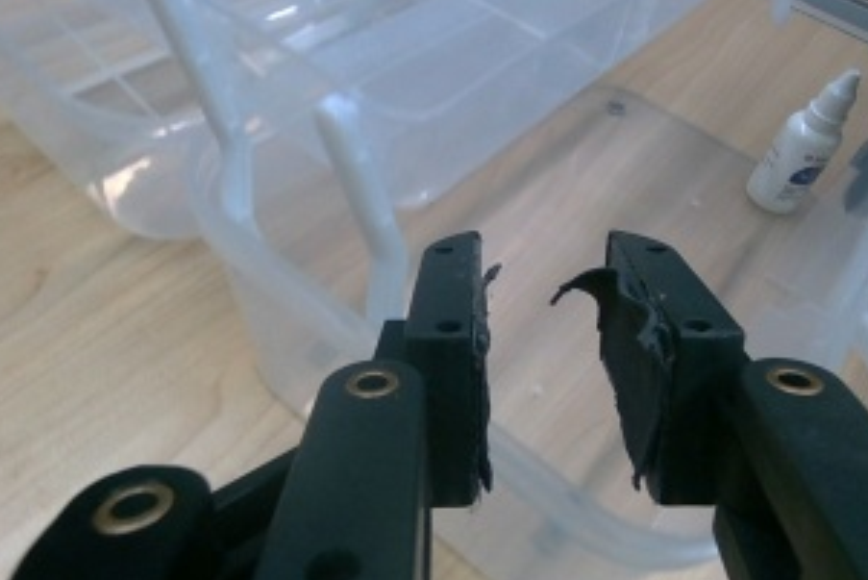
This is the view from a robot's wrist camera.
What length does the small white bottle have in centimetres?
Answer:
8.2 cm.
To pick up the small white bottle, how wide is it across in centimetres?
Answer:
3.0 cm.
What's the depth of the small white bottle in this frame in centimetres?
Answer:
33.8 cm.
